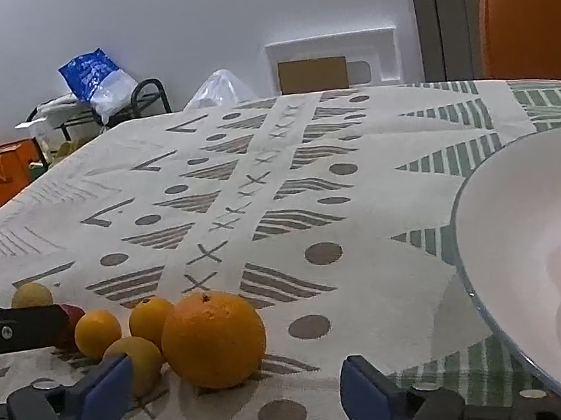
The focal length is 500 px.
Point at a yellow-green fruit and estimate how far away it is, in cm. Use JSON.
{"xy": [146, 358], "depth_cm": 20.3}
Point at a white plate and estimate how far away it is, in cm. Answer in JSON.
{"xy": [518, 211], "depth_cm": 20.3}
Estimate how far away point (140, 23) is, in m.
1.745
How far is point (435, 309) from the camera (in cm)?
19.6
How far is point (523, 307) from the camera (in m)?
0.166
